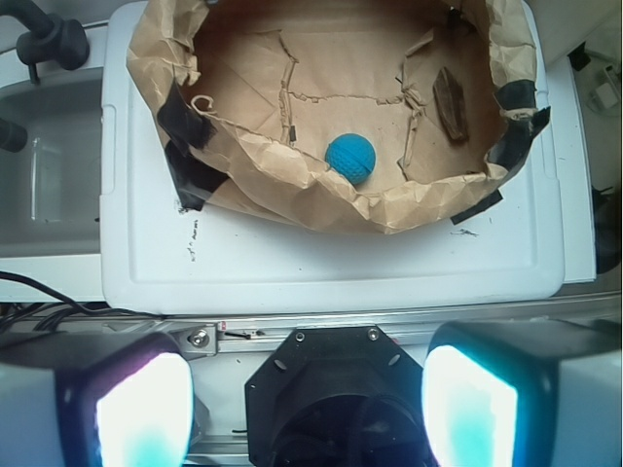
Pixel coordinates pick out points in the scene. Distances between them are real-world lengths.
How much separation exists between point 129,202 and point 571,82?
445 mm

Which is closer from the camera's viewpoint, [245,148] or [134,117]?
[245,148]

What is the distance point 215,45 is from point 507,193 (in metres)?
0.304

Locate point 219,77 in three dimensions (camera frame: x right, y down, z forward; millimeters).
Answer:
(-70, -147, 289)

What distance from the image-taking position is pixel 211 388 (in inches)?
10.75

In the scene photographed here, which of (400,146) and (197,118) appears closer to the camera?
(197,118)

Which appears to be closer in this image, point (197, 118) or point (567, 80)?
point (197, 118)

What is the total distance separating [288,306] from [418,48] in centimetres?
25.2

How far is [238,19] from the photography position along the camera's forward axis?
289mm

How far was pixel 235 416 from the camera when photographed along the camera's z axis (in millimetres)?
272

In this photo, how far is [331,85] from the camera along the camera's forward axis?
11.42 inches

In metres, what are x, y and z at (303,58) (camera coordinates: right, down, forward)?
(0.007, -0.165, 0.291)

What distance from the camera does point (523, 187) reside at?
11.35 inches

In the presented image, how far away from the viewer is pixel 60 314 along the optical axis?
278 millimetres

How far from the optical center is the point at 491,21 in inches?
7.62

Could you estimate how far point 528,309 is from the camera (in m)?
0.283

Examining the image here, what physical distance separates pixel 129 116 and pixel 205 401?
26.1 centimetres

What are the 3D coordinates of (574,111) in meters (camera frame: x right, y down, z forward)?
(0.279, -0.127, 0.293)

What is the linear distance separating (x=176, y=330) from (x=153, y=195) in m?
0.120

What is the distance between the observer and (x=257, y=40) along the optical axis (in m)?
0.291

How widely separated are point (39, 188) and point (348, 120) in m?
0.293
